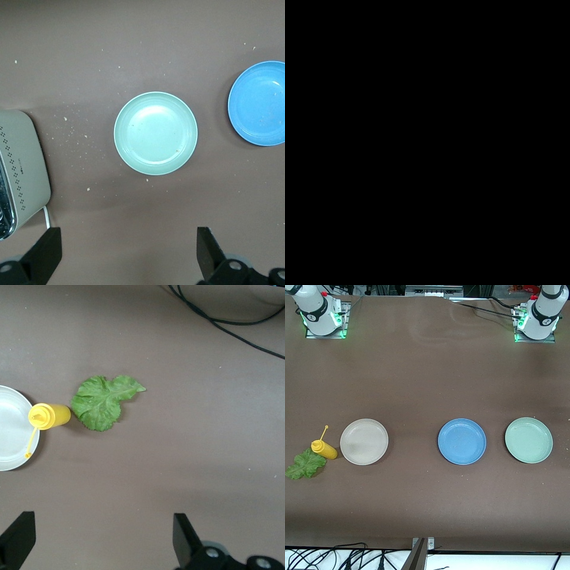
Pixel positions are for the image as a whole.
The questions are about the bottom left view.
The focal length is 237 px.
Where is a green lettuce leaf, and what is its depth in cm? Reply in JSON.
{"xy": [102, 401], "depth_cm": 53.6}
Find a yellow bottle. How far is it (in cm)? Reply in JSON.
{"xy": [46, 415], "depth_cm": 40.7}
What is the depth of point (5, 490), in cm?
58.1
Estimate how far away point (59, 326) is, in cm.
53.7
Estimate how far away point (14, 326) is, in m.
0.54
